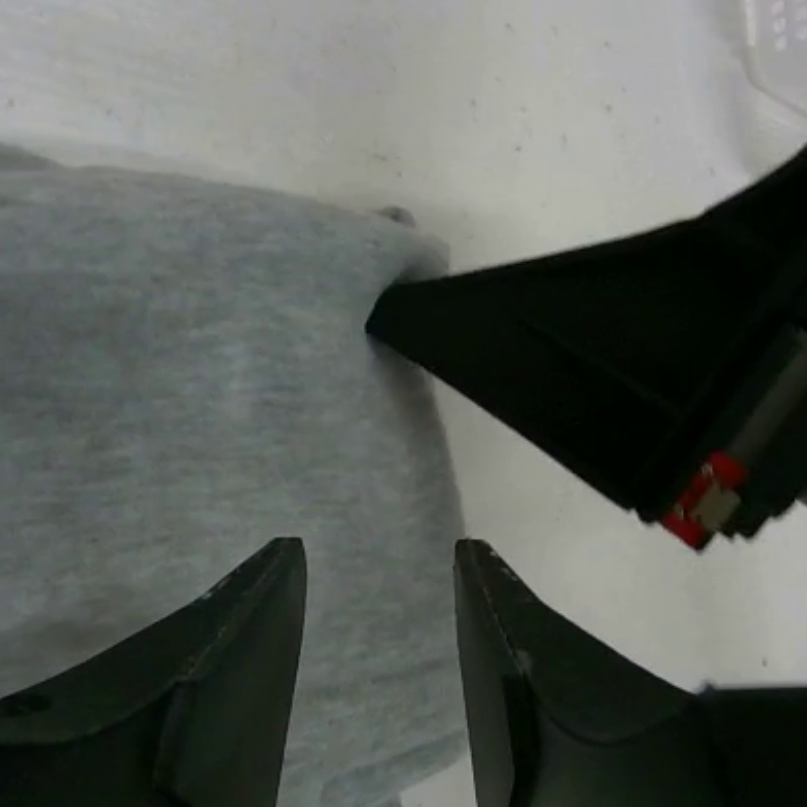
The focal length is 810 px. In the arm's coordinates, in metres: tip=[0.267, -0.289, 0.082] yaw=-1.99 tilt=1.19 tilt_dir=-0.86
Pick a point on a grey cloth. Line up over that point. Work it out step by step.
Grey cloth: at (52, 390)
Going straight down, the gripper lands at: (178, 559)
Offset right in the picture ≈ -0.040 m
Offset up in the picture ≈ 0.034 m
Picture right, in the arm's axes = (cos(yaw), sin(yaw)) = (cos(-1.99), sin(-1.99)) = (-0.407, -0.913)
Picture up, in the arm's axes = (-sin(yaw), cos(yaw)) = (0.913, -0.407)
Move = offset right · picture right + offset up · picture up = -0.040 · (-0.407, -0.913) + 0.034 · (0.913, -0.407) = (0.047, 0.023) m
Target = tip + move = (0.267, -0.289) + (0.047, 0.023) = (0.314, -0.266) m
Distance to move = √(0.047² + 0.023²) = 0.052 m
Lined up before the move (within 0.02 m)? 0.052 ≥ 0.02, so no
